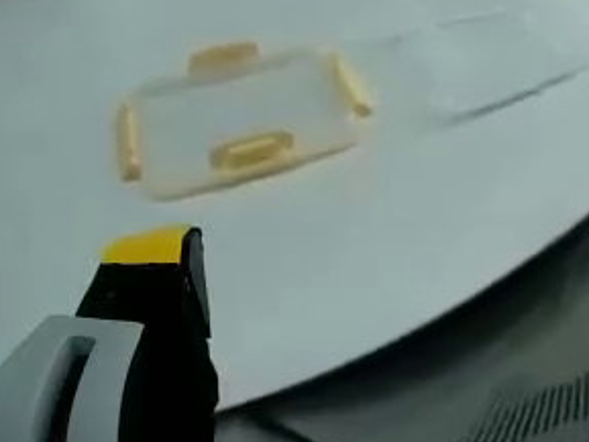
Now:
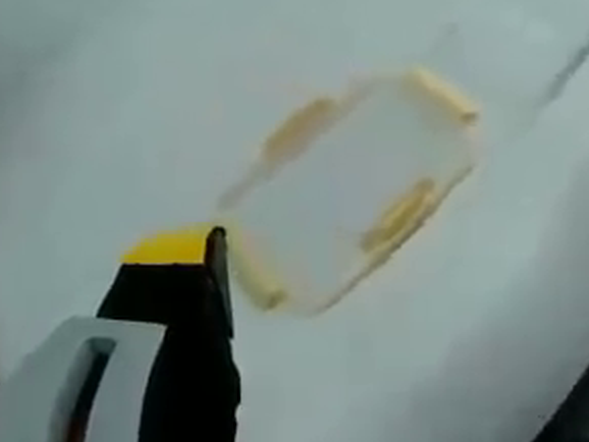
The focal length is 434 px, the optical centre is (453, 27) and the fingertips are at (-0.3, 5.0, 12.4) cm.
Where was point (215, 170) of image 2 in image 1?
[146, 64]
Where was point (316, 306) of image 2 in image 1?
[159, 194]
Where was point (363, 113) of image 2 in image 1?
[280, 73]
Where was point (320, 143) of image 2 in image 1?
[234, 83]
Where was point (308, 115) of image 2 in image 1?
[235, 52]
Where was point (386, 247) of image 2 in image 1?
[234, 175]
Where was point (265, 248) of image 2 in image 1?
[146, 134]
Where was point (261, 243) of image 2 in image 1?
[146, 130]
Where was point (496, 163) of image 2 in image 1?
[373, 154]
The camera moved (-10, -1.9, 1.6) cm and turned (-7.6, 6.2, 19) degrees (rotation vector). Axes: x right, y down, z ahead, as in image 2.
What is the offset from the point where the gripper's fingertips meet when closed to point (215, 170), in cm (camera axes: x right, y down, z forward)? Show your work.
Match in image 1: (146, 64)
Lens distortion: too large to triangulate
Depth ≈ 27.1 cm
Right of the camera ≈ -17.5 cm
Down from the camera ≈ 10.4 cm
Offset = (right, down, depth) - fingertips = (-17.5, 10.4, 27.1) - (-0.3, 5.0, 12.4) = (-17.2, 5.4, 14.7) cm
Between the fingers? no
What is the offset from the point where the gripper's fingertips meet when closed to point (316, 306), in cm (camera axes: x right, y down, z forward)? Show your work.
Match in image 1: (159, 194)
Lens distortion: too large to triangulate
Depth ≈ 21.1 cm
Right of the camera ≈ -8.2 cm
Down from the camera ≈ 16.7 cm
Offset = (right, down, depth) - fingertips = (-8.2, 16.7, 21.1) - (-0.3, 5.0, 12.4) = (-7.9, 11.7, 8.7) cm
Between the fingers? no
